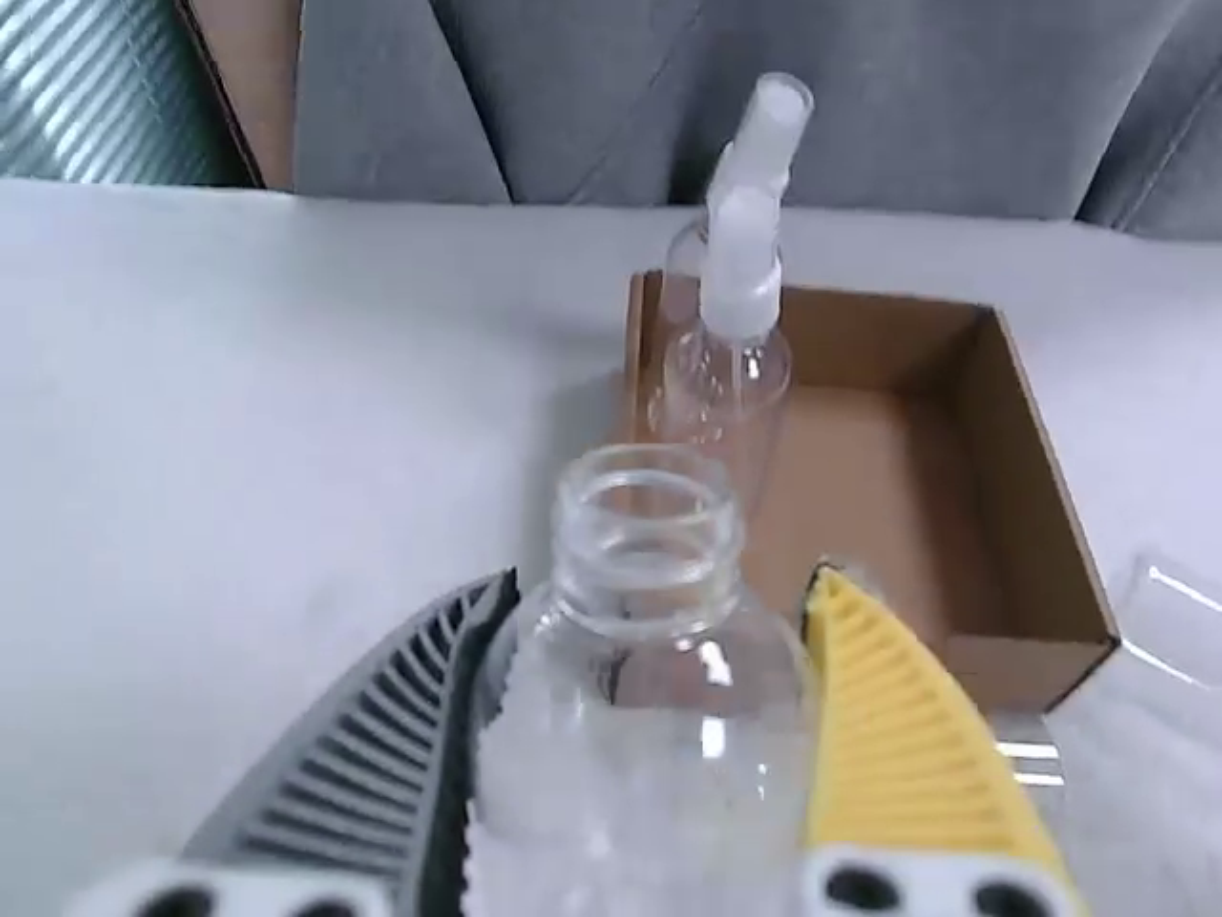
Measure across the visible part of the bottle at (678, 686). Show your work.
Real span ≈ 4.2 cm
Edge pixels: (480, 676), (815, 693)
Span in the image = √((815 − 480)² + (693 − 676)²) = 335 px
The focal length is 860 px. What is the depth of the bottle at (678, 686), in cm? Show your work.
Distance = focal length × real span / span in the image = 860 × 4.2 / 335 = 10.8 cm
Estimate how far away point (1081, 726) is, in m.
0.288
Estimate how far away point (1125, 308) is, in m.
0.452
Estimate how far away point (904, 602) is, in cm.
31.9
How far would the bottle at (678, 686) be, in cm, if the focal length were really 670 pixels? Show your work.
Distance = focal length × real span / span in the image = 670 × 4.2 / 335 = 8.4 cm
